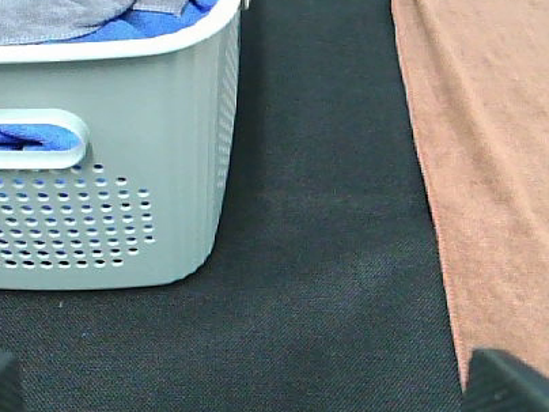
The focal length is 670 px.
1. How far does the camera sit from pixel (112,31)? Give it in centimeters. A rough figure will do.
51 centimeters
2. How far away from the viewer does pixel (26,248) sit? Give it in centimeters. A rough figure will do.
37 centimeters
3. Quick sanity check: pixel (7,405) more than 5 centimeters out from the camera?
yes
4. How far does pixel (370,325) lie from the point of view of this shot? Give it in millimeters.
418 millimeters
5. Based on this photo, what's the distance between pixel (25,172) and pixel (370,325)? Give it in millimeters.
224 millimeters
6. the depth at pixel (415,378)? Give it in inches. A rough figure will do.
16 inches
